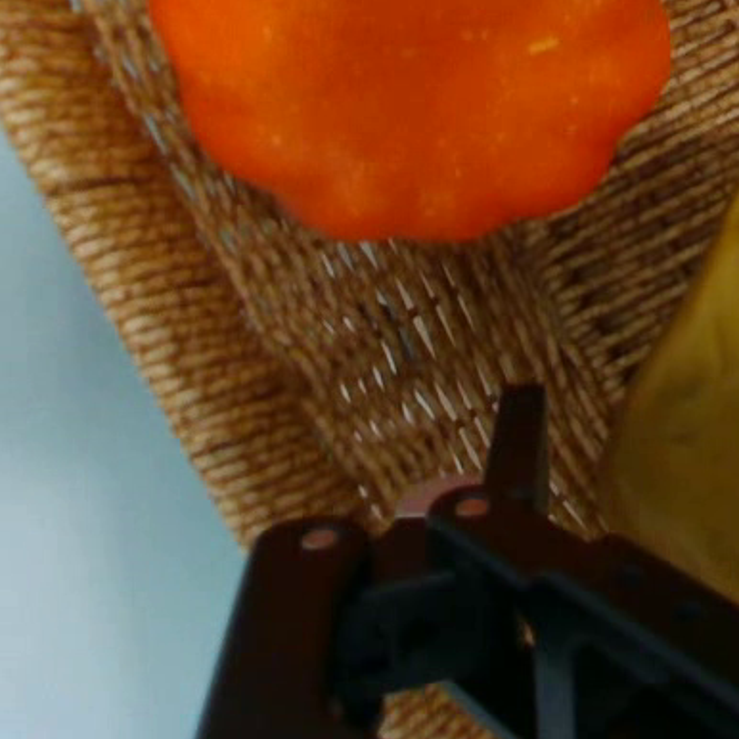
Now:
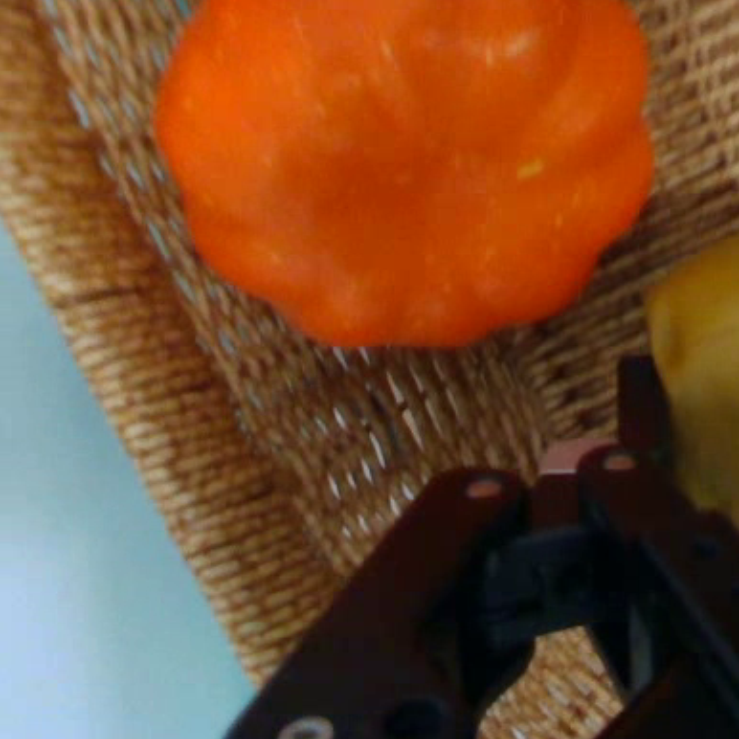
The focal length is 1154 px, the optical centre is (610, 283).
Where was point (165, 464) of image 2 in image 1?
[167, 360]
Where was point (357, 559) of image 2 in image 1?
[367, 467]
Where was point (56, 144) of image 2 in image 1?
[46, 27]
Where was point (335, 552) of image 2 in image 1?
[347, 456]
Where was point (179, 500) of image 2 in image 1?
[182, 397]
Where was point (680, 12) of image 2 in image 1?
out of view
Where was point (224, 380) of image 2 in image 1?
[228, 277]
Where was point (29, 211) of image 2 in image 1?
[18, 95]
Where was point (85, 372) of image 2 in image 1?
[81, 264]
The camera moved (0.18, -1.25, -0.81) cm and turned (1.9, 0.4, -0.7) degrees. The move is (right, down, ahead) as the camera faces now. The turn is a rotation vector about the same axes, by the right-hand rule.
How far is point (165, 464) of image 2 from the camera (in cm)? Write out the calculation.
In image 1: (167, 360)
Lens distortion: small
Corrected for the turn = (167, 360) rotated by (-1.9, -0.4, 0.7) degrees = (155, 393)
Disparity in y = 393 - 464 = -71 px
Pixels from centre = 393 - 283 = 110 px
Depth = (focal length * move down - pixels from centre * move ahead) / disparity = (1154 * (-1.25) - 110 * (-0.81)) / (-71) = (-1442.5 - (-89.1)) / (-71) = -1353.4 / (-71) = 19.1 cm
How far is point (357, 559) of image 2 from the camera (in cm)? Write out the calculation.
In image 1: (367, 467)
Lens distortion: small
Corrected for the turn = (367, 467) rotated by (-1.9, -0.4, 0.7) degrees = (355, 504)
Disparity in y = 504 - 559 = -55 px
Pixels from centre = 504 - 283 = 221 px
Depth = (focal length * move down - pixels from centre * move ahead) / disparity = (1154 * (-1.25) - 221 * (-0.81)) / (-55) = (-1442.5 - (-179.01)) / (-55) = -1263.49 / (-55) = 23.0 cm
